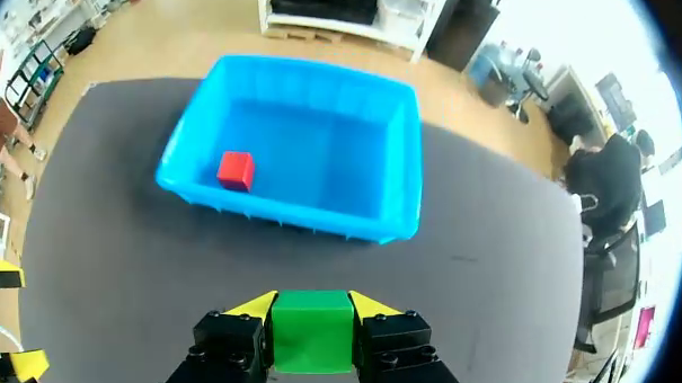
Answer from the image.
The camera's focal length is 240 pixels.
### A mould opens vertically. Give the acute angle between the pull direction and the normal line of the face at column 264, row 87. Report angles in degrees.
85

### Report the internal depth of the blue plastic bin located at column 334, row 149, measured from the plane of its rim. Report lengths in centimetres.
7.1

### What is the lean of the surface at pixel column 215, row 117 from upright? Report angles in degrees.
3

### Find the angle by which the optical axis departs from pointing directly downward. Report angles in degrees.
23

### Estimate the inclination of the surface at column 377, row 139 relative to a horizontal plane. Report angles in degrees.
3

